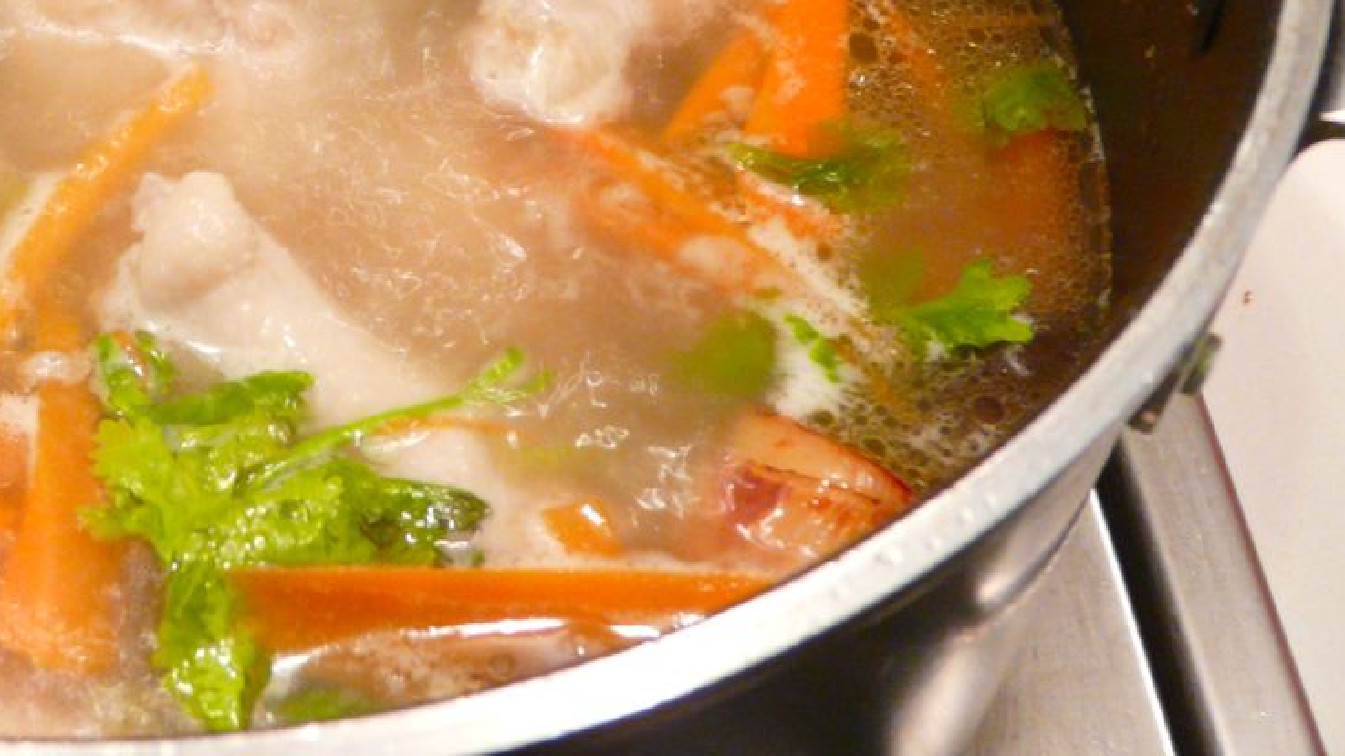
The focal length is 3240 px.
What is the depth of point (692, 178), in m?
0.408
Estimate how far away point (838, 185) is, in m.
0.409
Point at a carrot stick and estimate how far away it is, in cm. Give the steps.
Pixel: (477, 596)
Endpoints: (243, 607), (767, 587)
Size in pixels = sqrt((767 - 243)^2 + (607 - 587)^2) = 524 px
Real size ≈ 5.8 cm
Distance = focal length * real size / size in pixels = 3240 * 5.8 / 524 = 35.9 cm
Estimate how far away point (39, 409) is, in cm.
38.4
